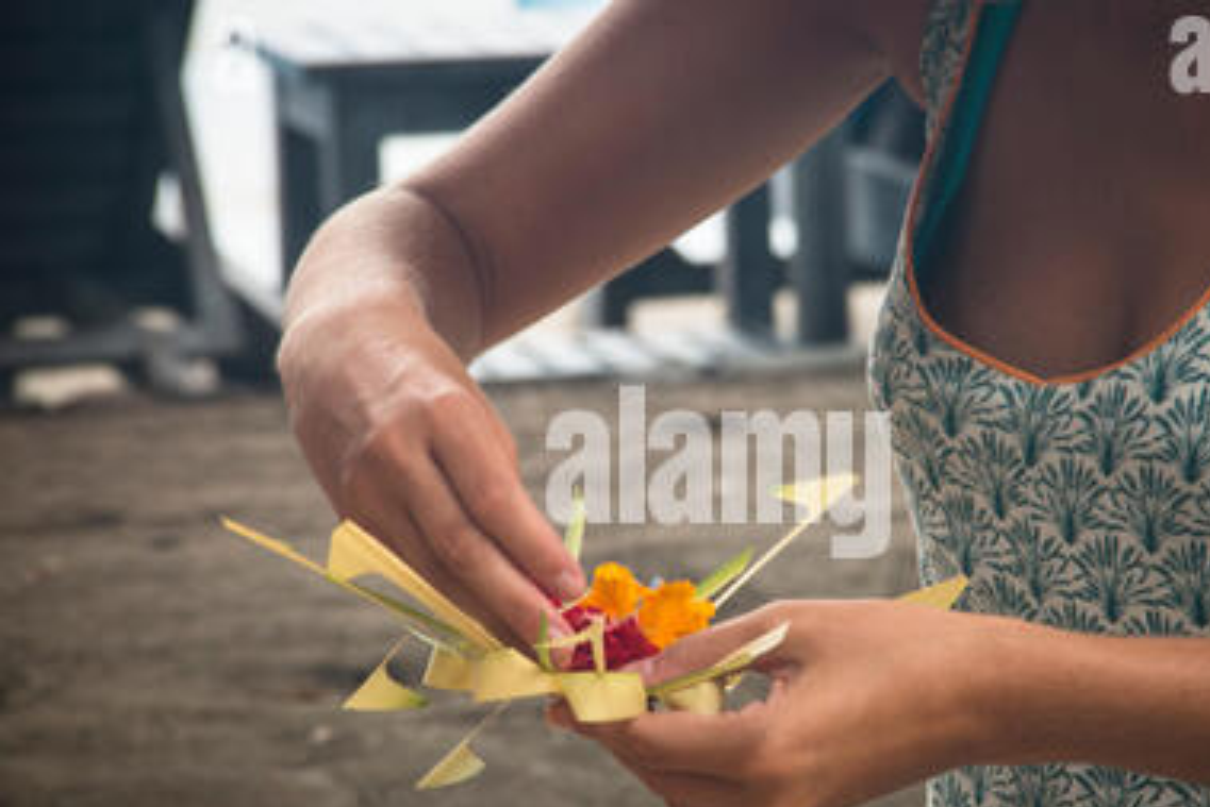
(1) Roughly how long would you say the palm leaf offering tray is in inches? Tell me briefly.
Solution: It comes to about 10.0 inches.
